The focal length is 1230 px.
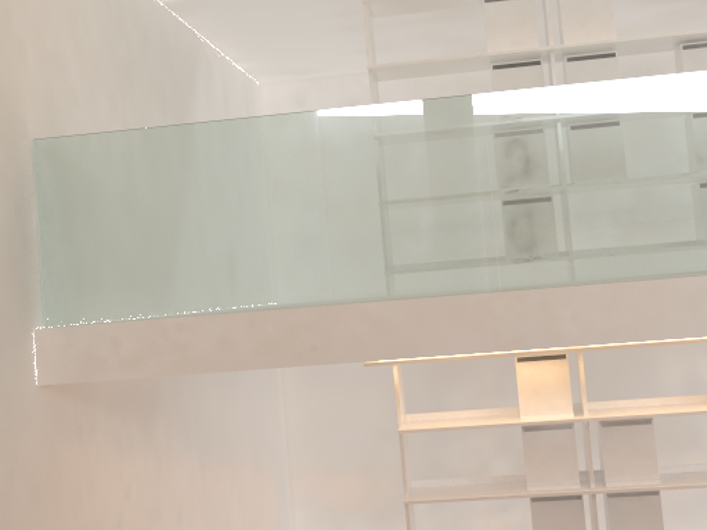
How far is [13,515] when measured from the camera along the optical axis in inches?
177

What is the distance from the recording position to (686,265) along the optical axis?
4633 mm

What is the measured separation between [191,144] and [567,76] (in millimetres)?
1982

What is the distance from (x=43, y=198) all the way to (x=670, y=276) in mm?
2478

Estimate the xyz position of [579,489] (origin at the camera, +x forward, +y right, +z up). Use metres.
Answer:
(5.75, 1.04, -1.03)

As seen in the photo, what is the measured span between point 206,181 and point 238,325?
597mm

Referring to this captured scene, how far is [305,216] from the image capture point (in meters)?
4.80

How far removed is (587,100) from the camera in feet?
15.4

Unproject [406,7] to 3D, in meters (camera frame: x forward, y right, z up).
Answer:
(6.06, 0.26, 1.28)

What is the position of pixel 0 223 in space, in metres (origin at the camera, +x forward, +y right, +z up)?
(4.57, -1.33, 0.16)

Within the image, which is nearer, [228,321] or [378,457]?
[228,321]

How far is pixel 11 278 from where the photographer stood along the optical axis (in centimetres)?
464

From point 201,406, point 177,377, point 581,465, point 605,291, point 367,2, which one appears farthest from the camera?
point 581,465

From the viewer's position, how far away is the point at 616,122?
4669mm

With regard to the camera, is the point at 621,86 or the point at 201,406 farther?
the point at 201,406

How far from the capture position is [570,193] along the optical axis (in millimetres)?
4686

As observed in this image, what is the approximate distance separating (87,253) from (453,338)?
59.1 inches

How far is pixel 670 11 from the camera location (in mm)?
8710

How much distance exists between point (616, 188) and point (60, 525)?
2.57m

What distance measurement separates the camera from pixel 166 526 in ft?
21.2

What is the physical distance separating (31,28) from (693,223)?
277 cm

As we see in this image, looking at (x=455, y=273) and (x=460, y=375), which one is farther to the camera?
(x=460, y=375)

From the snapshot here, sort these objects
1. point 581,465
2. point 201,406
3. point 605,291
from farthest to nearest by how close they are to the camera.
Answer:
point 581,465 > point 201,406 > point 605,291
